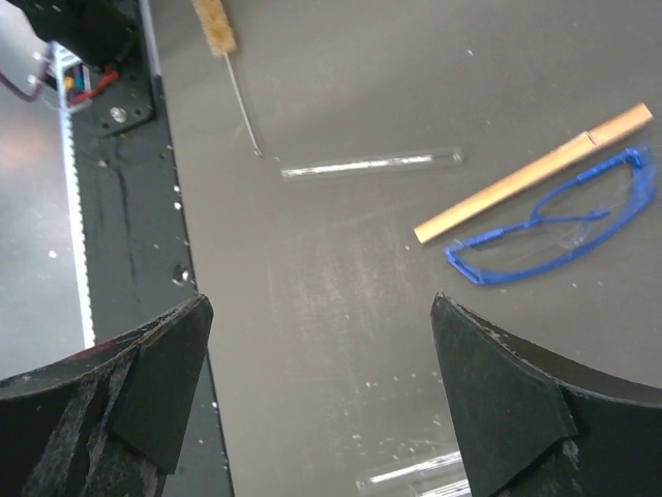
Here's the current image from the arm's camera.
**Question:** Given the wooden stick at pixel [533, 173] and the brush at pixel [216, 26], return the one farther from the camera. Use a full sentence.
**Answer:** Depth comparison of the wooden stick at pixel [533, 173] and the brush at pixel [216, 26]: the farther is the brush.

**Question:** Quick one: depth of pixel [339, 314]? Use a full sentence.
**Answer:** The estimated depth of pixel [339, 314] from the camera is 33 centimetres.

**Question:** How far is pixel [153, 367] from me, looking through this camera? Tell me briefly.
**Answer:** Pixel [153, 367] is at a depth of 10 centimetres.

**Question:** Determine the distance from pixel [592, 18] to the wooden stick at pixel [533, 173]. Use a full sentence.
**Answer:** In the real scene, pixel [592, 18] and the wooden stick at pixel [533, 173] are separated by 14 centimetres, point to point.

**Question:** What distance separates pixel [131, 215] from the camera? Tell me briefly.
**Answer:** From the lens, pixel [131, 215] is about 40 centimetres away.

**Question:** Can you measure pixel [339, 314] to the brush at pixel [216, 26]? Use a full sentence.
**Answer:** The distance from pixel [339, 314] to the brush at pixel [216, 26] is 30 centimetres.

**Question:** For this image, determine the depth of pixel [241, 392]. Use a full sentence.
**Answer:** Judging by eye, pixel [241, 392] is 34 centimetres from the camera.

